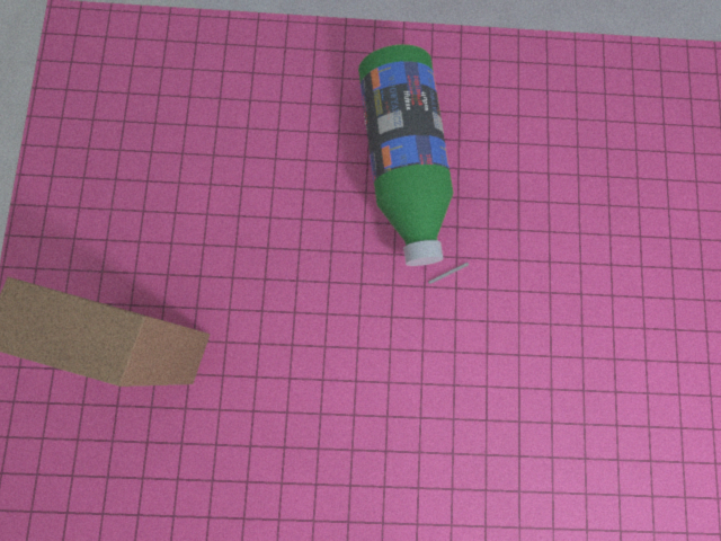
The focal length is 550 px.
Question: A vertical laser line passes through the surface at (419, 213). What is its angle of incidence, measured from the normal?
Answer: around 29 deg

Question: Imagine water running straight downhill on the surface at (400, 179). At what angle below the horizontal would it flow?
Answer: around 24 deg

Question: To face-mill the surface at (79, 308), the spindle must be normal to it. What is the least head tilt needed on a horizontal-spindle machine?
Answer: around 90 deg

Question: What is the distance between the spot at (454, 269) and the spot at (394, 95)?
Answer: around 5.9 inches

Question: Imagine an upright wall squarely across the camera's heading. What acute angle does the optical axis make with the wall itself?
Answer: around 11 deg

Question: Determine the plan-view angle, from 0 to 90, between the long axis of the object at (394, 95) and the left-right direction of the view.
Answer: around 83 deg

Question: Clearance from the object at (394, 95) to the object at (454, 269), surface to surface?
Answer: around 0.7 inches

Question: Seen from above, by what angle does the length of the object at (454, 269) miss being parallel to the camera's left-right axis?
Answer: around 26 deg

